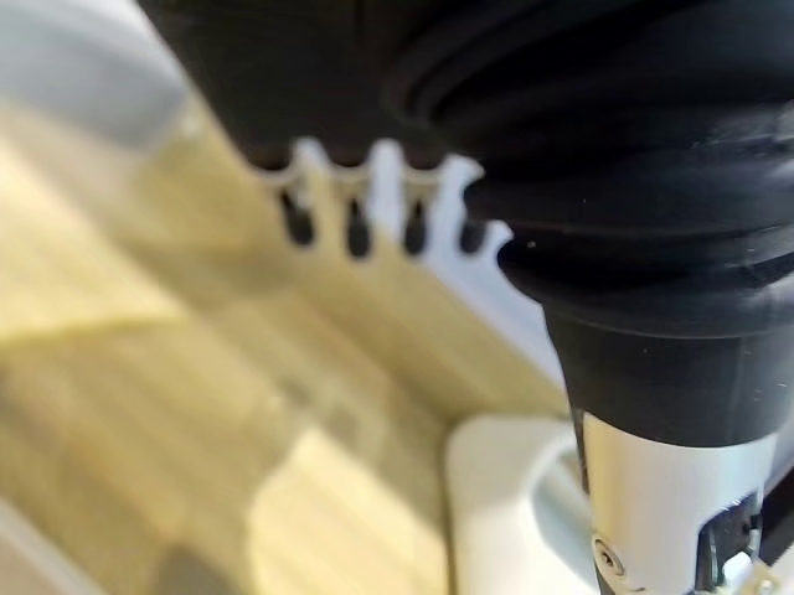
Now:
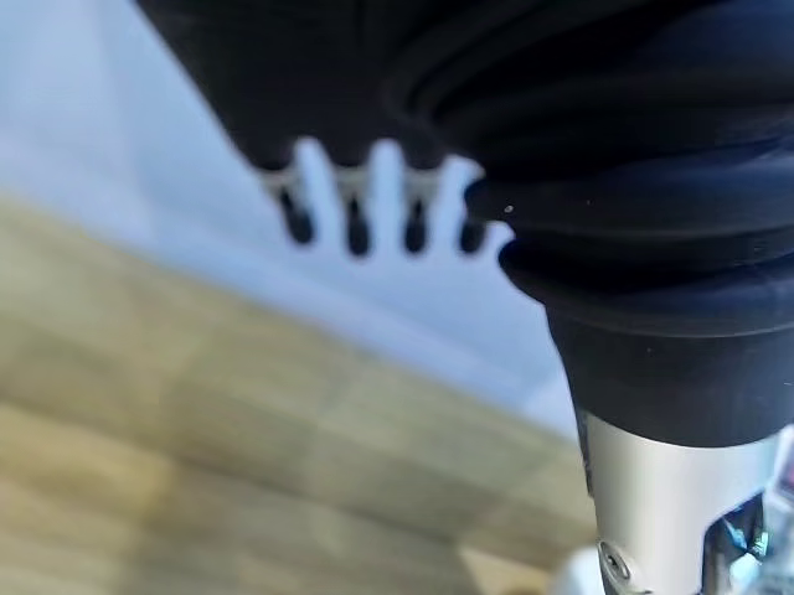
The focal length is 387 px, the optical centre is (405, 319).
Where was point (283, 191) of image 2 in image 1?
on the gripper
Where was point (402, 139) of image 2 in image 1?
on the gripper
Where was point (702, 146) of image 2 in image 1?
on the gripper
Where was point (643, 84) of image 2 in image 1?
on the gripper
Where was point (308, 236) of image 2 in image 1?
on the gripper
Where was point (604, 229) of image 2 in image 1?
on the gripper
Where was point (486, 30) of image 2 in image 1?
on the gripper
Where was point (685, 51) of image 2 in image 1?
on the gripper
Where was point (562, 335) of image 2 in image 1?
on the gripper
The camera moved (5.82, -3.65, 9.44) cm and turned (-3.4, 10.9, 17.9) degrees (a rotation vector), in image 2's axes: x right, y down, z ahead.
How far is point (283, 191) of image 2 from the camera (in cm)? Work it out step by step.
Match in image 1: it moves with the camera, so can't triangulate
Depth by eye: about 12.5 cm
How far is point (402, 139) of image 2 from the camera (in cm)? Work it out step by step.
Match in image 1: it moves with the camera, so can't triangulate
Depth by eye: about 9.8 cm
